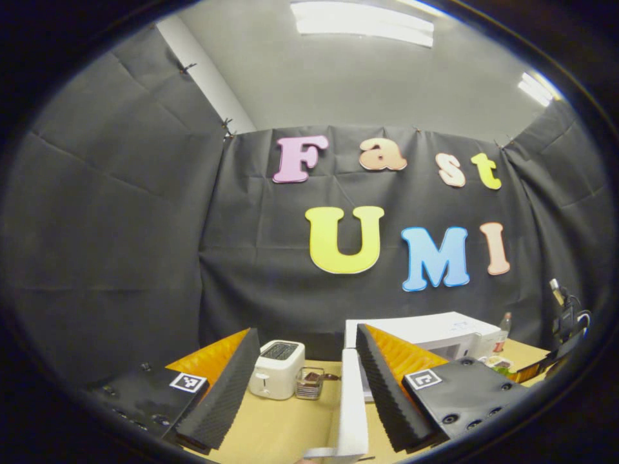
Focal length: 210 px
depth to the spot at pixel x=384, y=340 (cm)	11
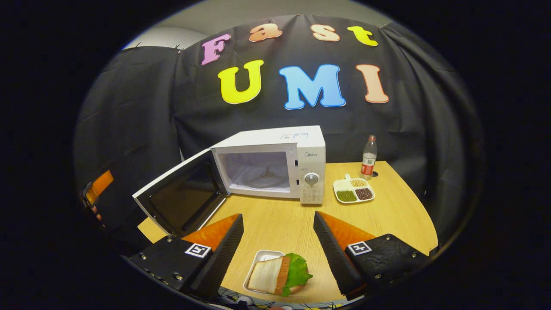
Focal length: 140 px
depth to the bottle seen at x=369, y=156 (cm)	49
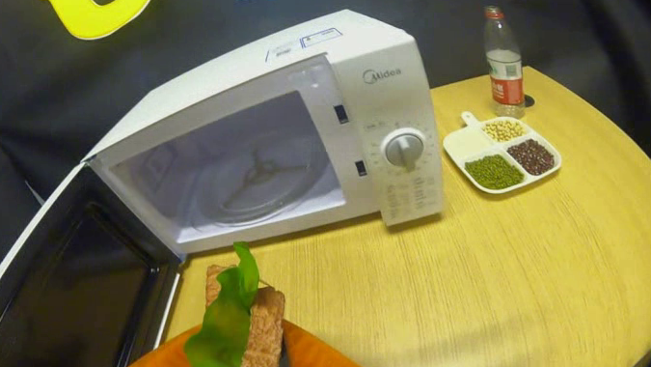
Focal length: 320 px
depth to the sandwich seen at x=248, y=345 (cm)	11
